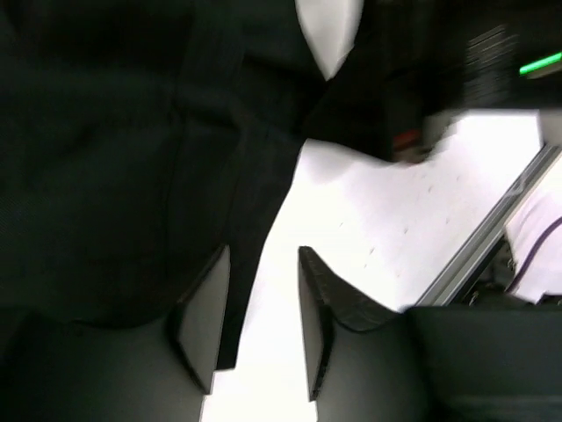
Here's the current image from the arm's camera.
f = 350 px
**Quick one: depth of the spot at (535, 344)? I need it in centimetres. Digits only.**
3.2

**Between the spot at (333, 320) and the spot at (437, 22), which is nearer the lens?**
spot at (333, 320)

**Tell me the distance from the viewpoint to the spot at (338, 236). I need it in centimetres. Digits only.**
30.9

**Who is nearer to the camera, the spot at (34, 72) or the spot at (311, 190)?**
spot at (34, 72)

